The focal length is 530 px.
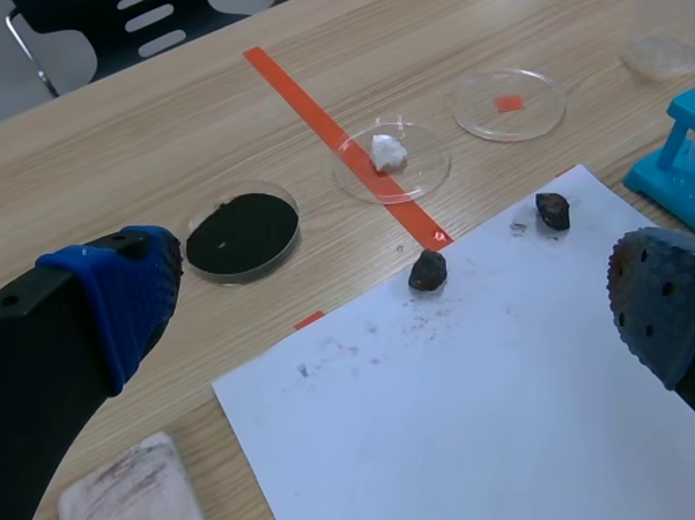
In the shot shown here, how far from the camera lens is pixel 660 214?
0.36 meters

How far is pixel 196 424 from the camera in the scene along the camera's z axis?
31.0cm

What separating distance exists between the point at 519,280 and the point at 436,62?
0.832 ft

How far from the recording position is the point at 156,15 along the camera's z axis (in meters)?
1.13

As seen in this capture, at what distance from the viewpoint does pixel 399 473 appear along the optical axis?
27.9cm

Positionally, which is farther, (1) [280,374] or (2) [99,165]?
(2) [99,165]

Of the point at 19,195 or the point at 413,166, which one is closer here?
the point at 413,166

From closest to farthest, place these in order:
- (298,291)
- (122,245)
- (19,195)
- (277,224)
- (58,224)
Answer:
(122,245)
(298,291)
(277,224)
(58,224)
(19,195)

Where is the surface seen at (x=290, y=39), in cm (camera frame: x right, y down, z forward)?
(-6.0, -23.1, 55.1)

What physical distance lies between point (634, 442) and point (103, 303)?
0.914 ft

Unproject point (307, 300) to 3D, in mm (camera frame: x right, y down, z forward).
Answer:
(-26, 27, 352)

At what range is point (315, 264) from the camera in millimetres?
370

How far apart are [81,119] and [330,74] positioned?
246 mm

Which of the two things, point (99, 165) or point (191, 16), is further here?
point (191, 16)

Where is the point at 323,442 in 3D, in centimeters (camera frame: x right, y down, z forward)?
(-1.3, 10.0, 29.4)

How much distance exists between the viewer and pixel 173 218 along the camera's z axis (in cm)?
41.5

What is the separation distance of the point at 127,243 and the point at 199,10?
49.67 inches

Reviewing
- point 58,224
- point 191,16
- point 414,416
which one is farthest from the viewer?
point 191,16

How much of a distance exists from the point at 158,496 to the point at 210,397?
0.203 feet

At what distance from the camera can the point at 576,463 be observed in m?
0.27

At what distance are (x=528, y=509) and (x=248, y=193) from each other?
0.943 feet

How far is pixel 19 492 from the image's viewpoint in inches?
2.88

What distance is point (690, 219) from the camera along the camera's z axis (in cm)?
33.7
